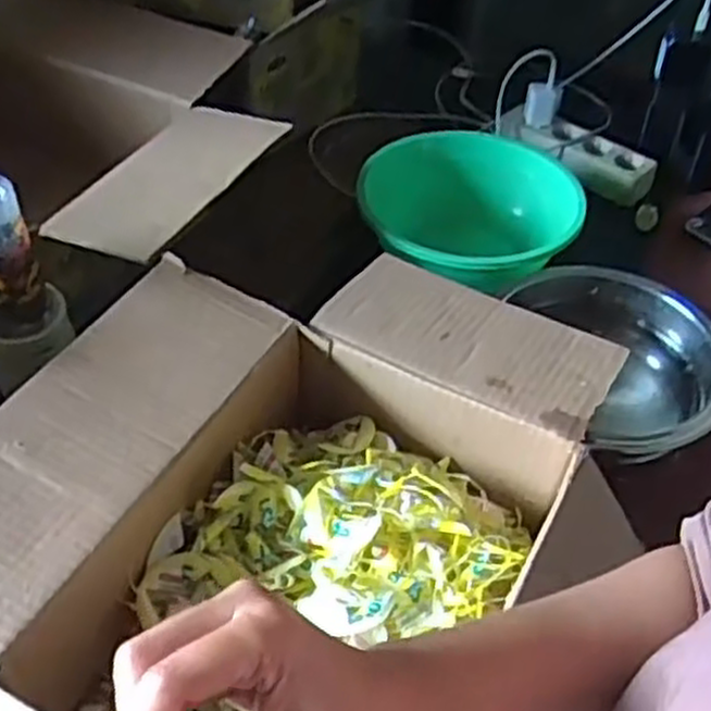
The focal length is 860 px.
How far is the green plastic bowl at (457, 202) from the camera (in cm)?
91.4
